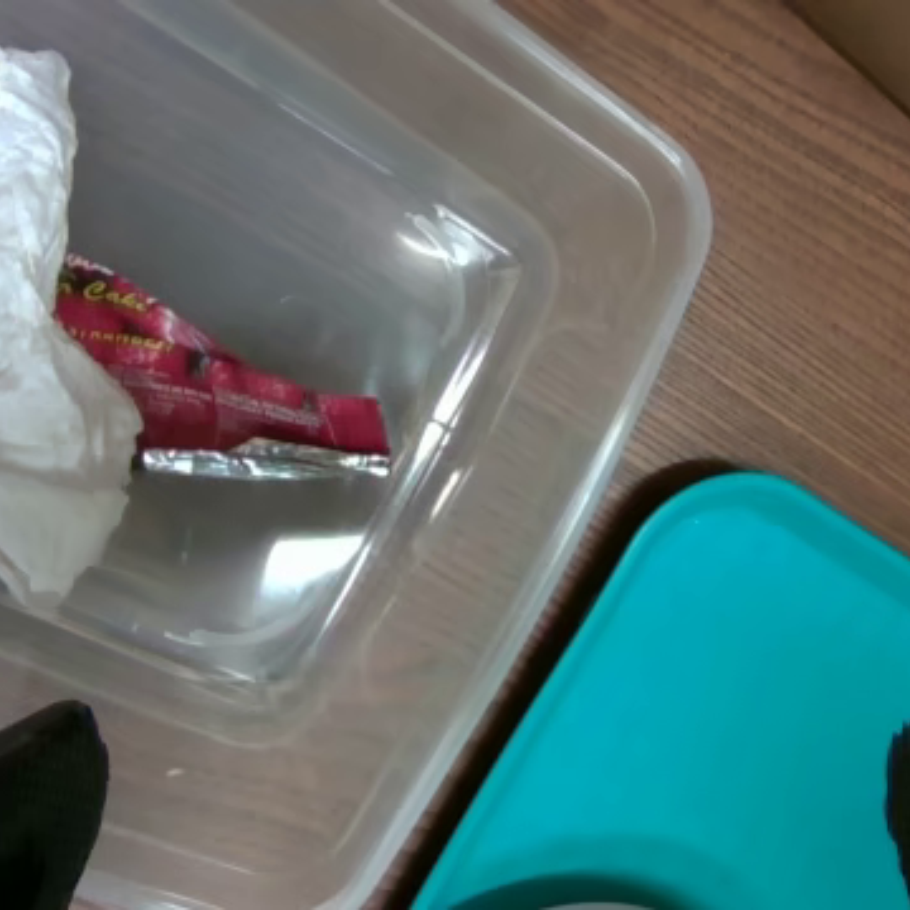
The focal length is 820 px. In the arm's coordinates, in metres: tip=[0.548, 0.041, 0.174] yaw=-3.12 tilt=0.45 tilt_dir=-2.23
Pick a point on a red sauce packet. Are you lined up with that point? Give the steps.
Red sauce packet: at (236, 425)
Going straight down, the gripper lands at: (337, 503)
Offset right in the image ≈ -0.029 m
Offset up in the image ≈ 0.028 m
Image right, in the arm's axes = (cos(yaw), sin(yaw)) = (cos(-3.12), sin(-3.12)) = (-1.000, -0.022)
Image up, in the arm's axes = (-sin(yaw), cos(yaw)) = (0.022, -1.000)
Move = offset right * image right + offset up * image up = -0.029 * (-1.000, -0.022) + 0.028 * (0.022, -1.000) = (0.030, -0.027) m
Target = tip + move = (0.548, 0.041) + (0.030, -0.027) = (0.578, 0.014) m
Length of the move = sqrt(0.030^2 + (-0.027)^2) = 0.040 m
Lined up (within 0.02 m)? 0.040 >= 0.02, so no
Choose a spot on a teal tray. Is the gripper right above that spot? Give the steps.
Teal tray: at (686, 784)
Going straight down, the gripper lands at: (337, 503)
Offset right in the image ≈ 0.130 m
Offset up in the image ≈ -0.113 m
Image right, in the arm's axes = (cos(yaw), sin(yaw)) = (cos(-3.12), sin(-3.12)) = (-1.000, -0.022)
Image up, in the arm's axes = (-sin(yaw), cos(yaw)) = (0.022, -1.000)
Move = offset right * image right + offset up * image up = 0.130 * (-1.000, -0.022) + (-0.113) * (0.022, -1.000) = (-0.132, 0.110) m
Target = tip + move = (0.548, 0.041) + (-0.132, 0.110) = (0.416, 0.151) m
Length of the move = sqrt((-0.132)^2 + 0.110^2) = 0.172 m
Lined up (within 0.02 m)? 0.172 >= 0.02, so no
